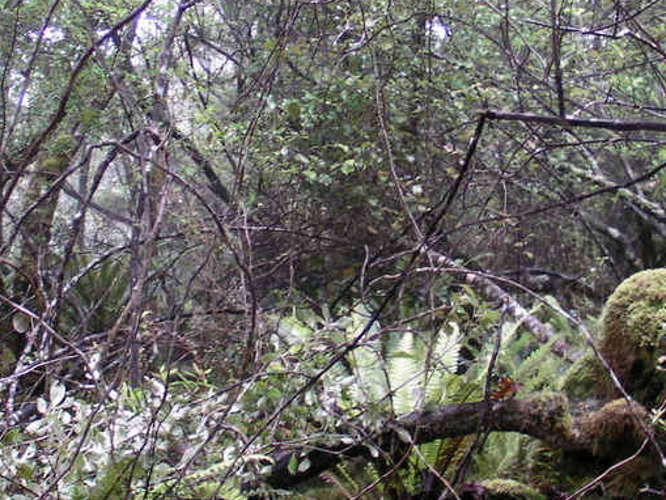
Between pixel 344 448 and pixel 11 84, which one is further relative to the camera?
pixel 11 84

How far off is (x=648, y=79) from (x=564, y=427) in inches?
191

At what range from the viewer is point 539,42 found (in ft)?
18.5

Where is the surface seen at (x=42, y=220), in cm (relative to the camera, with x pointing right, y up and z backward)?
(-221, 22, -537)

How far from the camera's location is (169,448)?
7.85ft

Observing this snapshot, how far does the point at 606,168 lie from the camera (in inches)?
337

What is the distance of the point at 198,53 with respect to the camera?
23.4ft

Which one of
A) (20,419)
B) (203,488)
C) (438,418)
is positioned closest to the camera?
(203,488)

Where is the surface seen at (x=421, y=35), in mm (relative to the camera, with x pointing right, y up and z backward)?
(652, 1573, -5271)

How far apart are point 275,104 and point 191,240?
4.02 ft

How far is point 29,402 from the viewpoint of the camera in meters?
3.27

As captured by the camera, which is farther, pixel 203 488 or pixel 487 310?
pixel 487 310

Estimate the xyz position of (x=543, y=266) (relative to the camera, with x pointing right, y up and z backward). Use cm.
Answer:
(213, -16, -735)

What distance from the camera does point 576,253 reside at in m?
7.65

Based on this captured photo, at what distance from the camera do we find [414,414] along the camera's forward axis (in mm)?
2675

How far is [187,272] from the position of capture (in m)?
7.49

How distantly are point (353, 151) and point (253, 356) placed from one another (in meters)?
2.17

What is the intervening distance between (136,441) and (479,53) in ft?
14.3

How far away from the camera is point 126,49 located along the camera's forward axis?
5329 millimetres

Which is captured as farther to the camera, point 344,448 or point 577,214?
point 577,214

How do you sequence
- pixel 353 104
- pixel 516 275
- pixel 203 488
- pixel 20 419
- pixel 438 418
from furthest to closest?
pixel 516 275
pixel 353 104
pixel 20 419
pixel 438 418
pixel 203 488

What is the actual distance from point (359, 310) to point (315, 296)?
2068 mm

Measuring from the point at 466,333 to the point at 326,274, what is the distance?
2.40 meters
